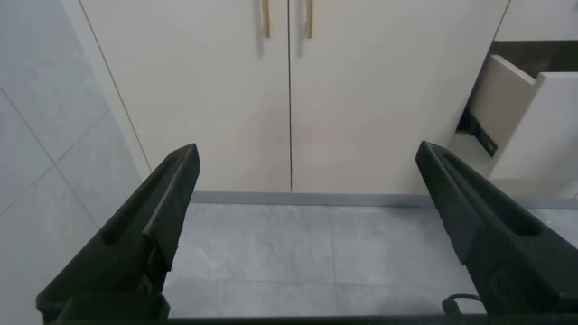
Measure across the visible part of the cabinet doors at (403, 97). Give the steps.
Physical span ≈ 40.7 cm
Edge pixels: (291, 97), (468, 97)
Span in pixels = 468 - 291 = 177 px
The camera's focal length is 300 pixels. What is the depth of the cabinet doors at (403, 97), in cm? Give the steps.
Distance = focal length × physical span / span in pixels = 300 × 40.7 / 177 = 69.0 cm
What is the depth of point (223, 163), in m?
0.83
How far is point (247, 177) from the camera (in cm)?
86.8
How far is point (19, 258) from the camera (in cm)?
49.5
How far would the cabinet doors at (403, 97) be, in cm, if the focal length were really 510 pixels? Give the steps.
Distance = focal length × physical span / span in pixels = 510 × 40.7 / 177 = 117.3 cm
